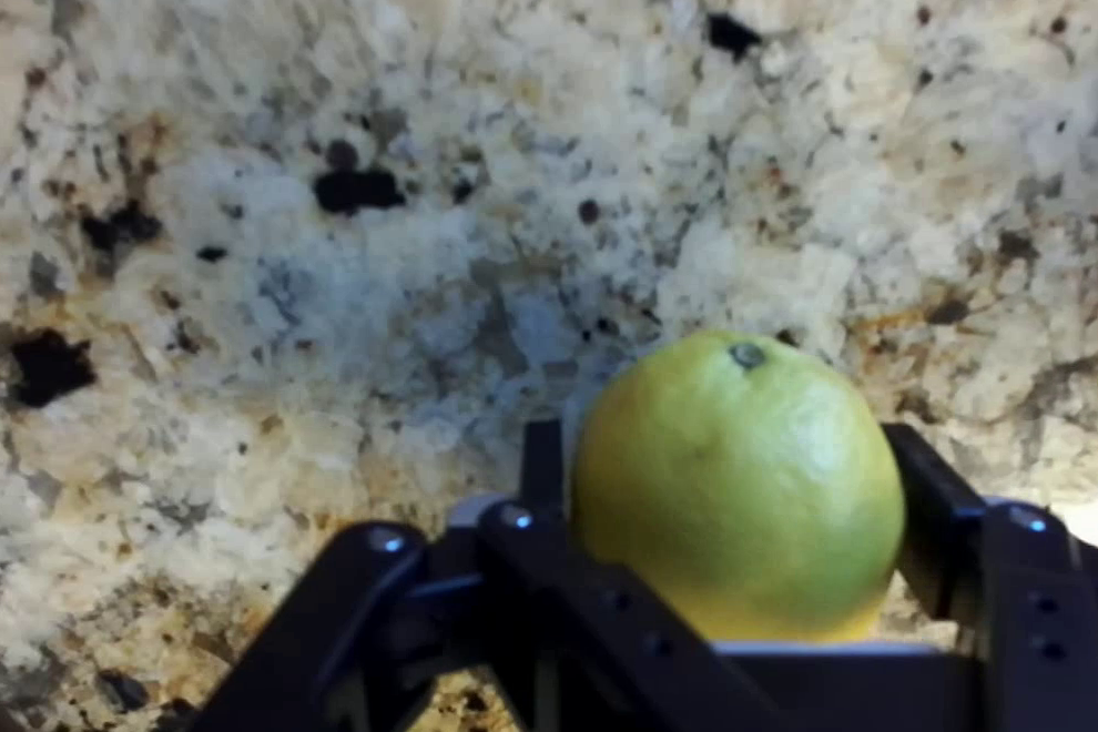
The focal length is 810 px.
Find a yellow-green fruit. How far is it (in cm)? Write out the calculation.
Location: (736, 484)
Opposite edges: (573, 482), (901, 489)
Span in pixels = sqrt((901 - 573)^2 + (489 - 482)^2) = 328 px
Actual span: about 5.4 cm
Distance from the camera = focal length * actual span / span in pixels = 810 * 5.4 / 328 = 13.3 cm
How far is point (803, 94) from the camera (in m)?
0.153
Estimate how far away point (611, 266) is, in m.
0.164
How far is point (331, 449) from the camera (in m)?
0.177
